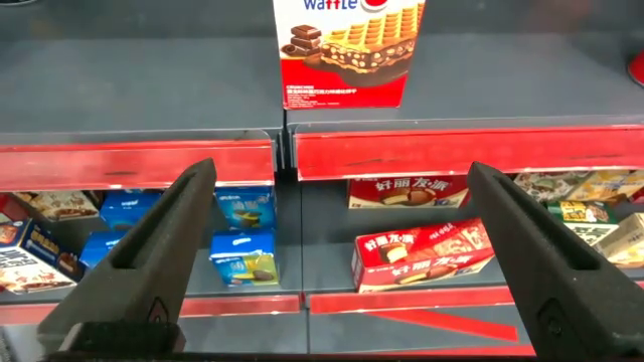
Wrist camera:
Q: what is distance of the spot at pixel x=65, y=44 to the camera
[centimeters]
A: 34.0 cm
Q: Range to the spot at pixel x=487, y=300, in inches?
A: 24.7 in
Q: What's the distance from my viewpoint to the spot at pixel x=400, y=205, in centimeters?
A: 69.7 cm
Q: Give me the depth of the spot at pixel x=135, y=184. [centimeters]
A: 29.1 cm
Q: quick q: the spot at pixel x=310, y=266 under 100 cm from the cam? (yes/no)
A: Yes
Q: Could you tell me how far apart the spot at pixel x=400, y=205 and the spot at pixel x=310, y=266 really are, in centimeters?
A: 23.0 cm
